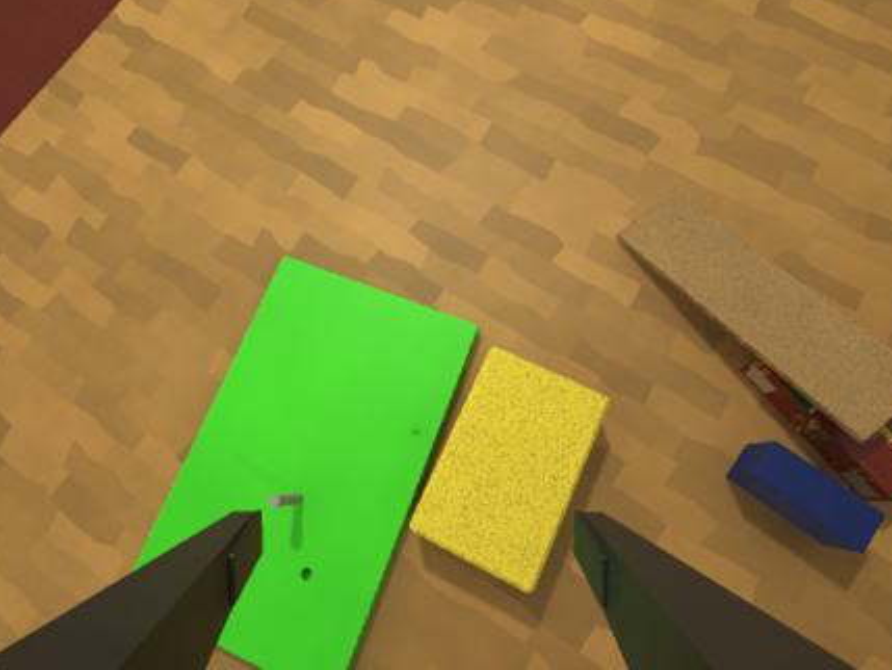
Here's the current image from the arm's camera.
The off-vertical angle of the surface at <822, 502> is 90 deg.
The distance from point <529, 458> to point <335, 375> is 12.3 centimeters.
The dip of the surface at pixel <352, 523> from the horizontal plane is 0 deg.
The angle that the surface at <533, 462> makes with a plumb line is 90 deg.
